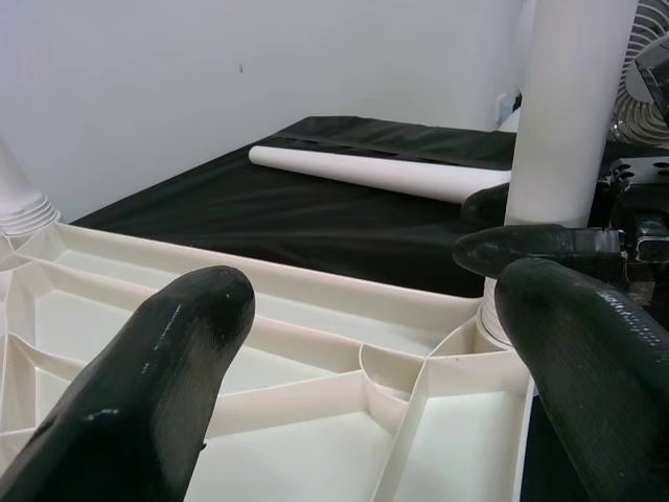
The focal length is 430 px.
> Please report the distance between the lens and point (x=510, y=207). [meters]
That's 0.202 m.
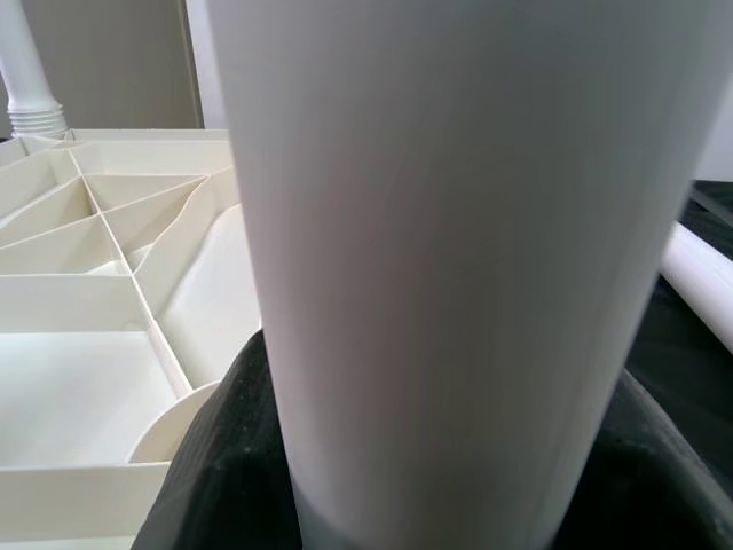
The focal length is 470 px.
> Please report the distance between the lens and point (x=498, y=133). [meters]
That's 0.044 m.
